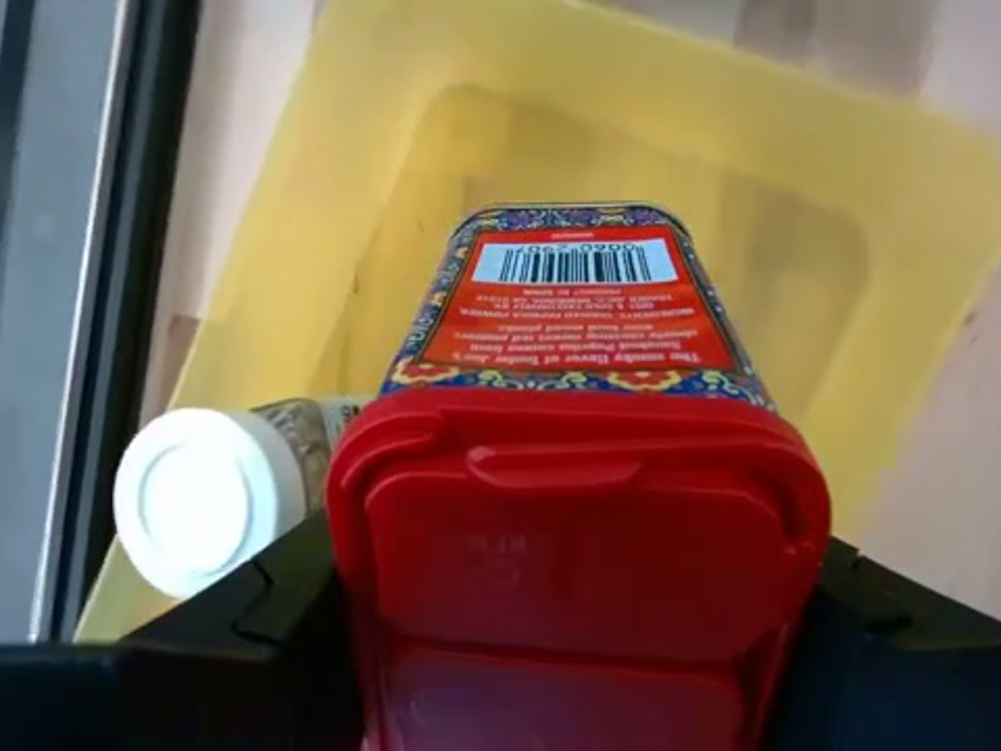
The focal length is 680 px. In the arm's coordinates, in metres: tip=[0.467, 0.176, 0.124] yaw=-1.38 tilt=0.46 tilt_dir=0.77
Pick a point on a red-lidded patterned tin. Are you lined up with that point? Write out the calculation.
Red-lidded patterned tin: at (572, 418)
Spot straight below the gripper: (530, 500)
Offset right in the image ≈ 0.013 m
Offset up in the image ≈ 0.015 m
Image right, in the arm's axes = (cos(yaw), sin(yaw)) = (cos(-1.38), sin(-1.38)) = (0.190, -0.982)
Image up, in the arm's axes = (-sin(yaw), cos(yaw)) = (0.982, 0.190)
Move = offset right × image right + offset up × image up = 0.013 × (0.190, -0.982) + 0.015 × (0.982, 0.190) = (0.017, -0.010) m
Target = tip + move = (0.467, 0.176) + (0.017, -0.010) = (0.484, 0.166) m
Distance to move = √(0.017² + (-0.010)²) = 0.01972 m
Lined up (within 0.02 m)? 0.01972 < 0.02, so yes
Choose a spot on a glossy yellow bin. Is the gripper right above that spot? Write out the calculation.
Glossy yellow bin: at (881, 230)
Spot straight below the gripper: (530, 500)
Offset right in the image ≈ 0.091 m
Offset up in the image ≈ 0.071 m
Image right, in the arm's axes = (cos(yaw), sin(yaw)) = (cos(-1.38), sin(-1.38)) = (0.190, -0.982)
Image up, in the arm's axes = (-sin(yaw), cos(yaw)) = (0.982, 0.190)
Move = offset right × image right + offset up × image up = 0.091 × (0.190, -0.982) + 0.071 × (0.982, 0.190) = (0.087, -0.076) m
Target = tip + move = (0.467, 0.176) + (0.087, -0.076) = (0.554, 0.100) m
Distance to move = √(0.087² + (-0.076)²) = 0.116 m
Lined up (within 0.02 m)? 0.116 ≥ 0.02, so no
